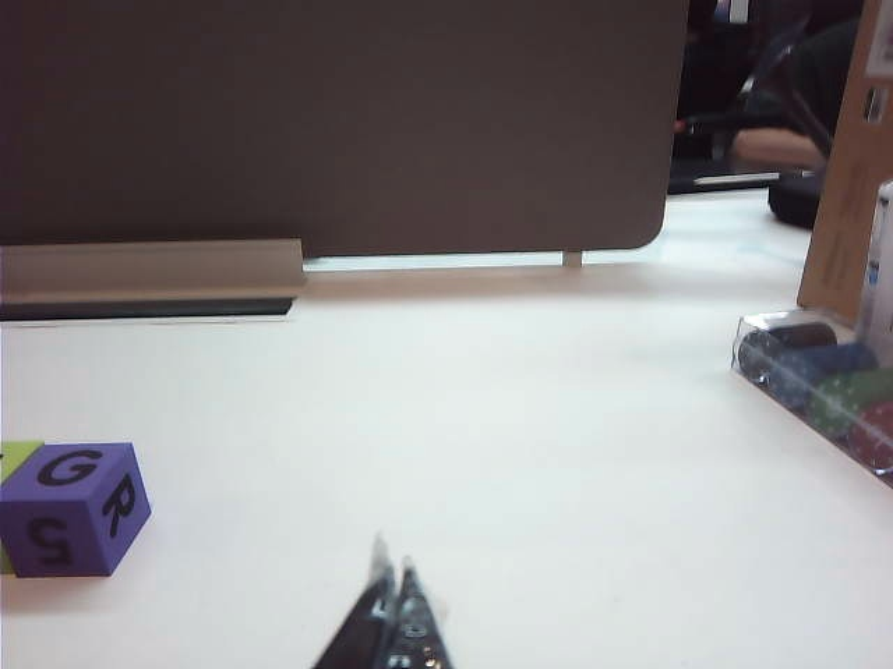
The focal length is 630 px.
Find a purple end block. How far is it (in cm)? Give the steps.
Location: (70, 509)
Edges: (75, 443), (75, 576)
Apparent span = 576 - 443 = 133 px
Real span ≈ 6.9 cm
Depth = focal length × real span / apparent span = 630 × 6.9 / 133 = 32.7 cm
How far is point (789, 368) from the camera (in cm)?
46.3
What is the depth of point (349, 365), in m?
0.550
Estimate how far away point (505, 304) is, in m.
0.674
